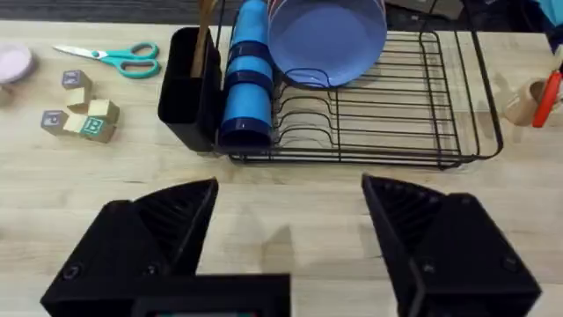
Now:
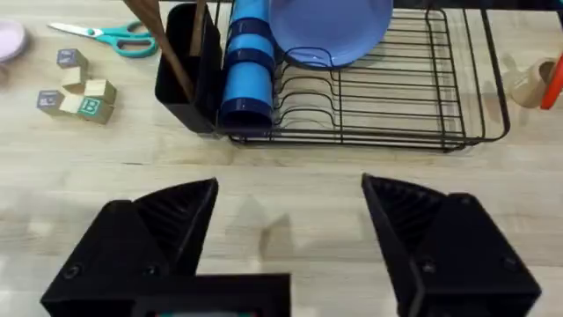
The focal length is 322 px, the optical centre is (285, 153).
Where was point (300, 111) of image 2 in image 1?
[299, 130]
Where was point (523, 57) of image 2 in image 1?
[514, 77]
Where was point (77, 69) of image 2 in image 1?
[81, 89]
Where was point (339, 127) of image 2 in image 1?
[337, 145]
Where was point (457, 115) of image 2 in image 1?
[452, 133]
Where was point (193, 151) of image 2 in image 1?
[193, 170]
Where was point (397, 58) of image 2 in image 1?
[392, 78]
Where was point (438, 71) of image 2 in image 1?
[432, 91]
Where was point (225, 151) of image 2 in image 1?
[225, 169]
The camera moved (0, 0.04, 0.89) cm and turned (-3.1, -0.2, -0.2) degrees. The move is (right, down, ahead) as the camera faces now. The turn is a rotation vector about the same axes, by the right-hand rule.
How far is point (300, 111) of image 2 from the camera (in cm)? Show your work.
Match in image 1: (299, 130)
Lens distortion: small
Without the rotation = (299, 130) rotated by (3.1, 0.2, 0.2) degrees = (300, 112)
Parallax in y = 112 − 111 = 1 px, too small to triangulate
Depth by eye ≈ 52.8 cm
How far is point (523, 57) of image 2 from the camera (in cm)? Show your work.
Match in image 1: (514, 77)
Lens distortion: small
Without the rotation = (514, 77) rotated by (3.1, 0.2, 0.2) degrees = (519, 59)
Parallax in x = 519 − 523 = -4 px, too small to triangulate
Depth by eye ≈ 56.6 cm
